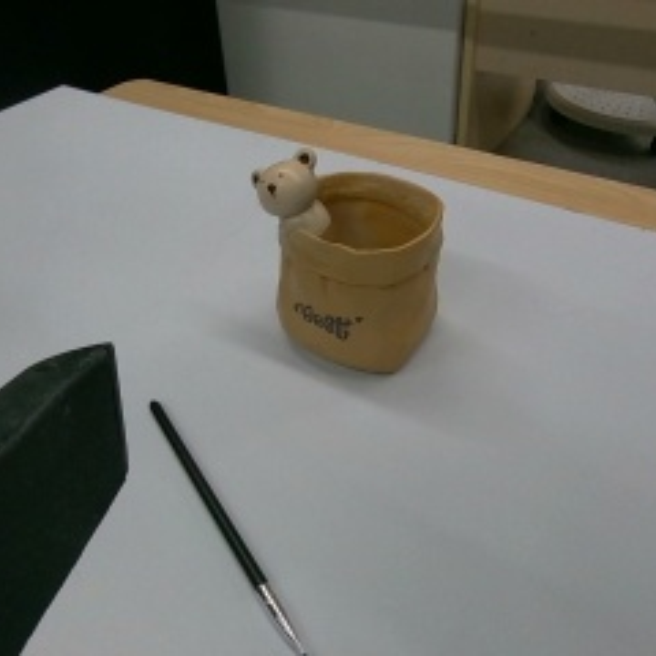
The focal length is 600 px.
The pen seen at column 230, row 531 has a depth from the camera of 23.8 cm.
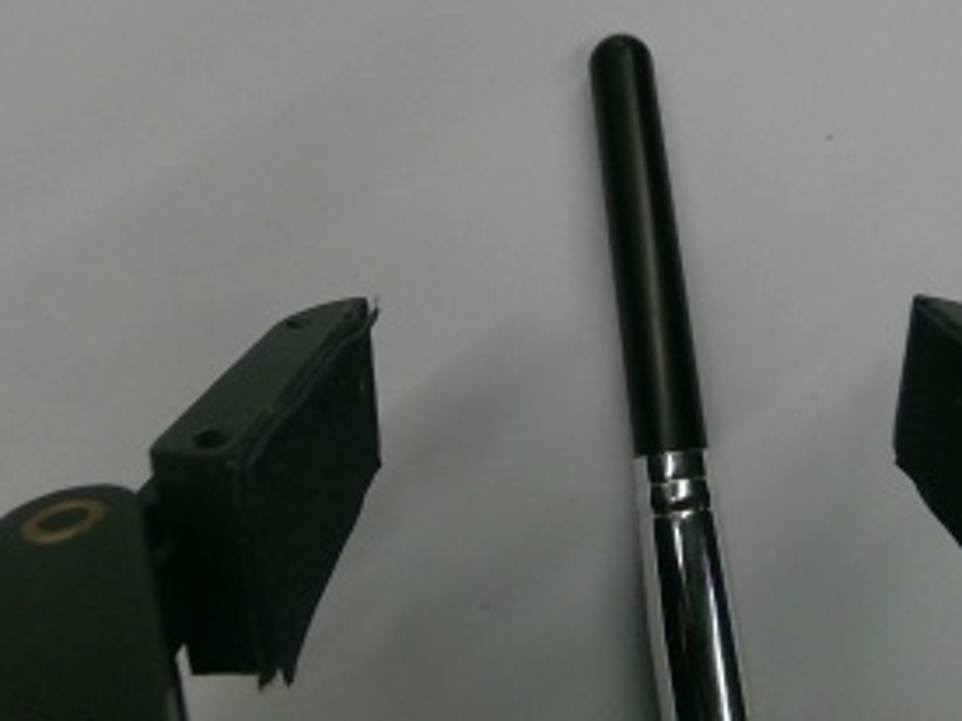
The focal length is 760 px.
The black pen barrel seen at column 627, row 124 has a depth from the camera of 13.3 cm.
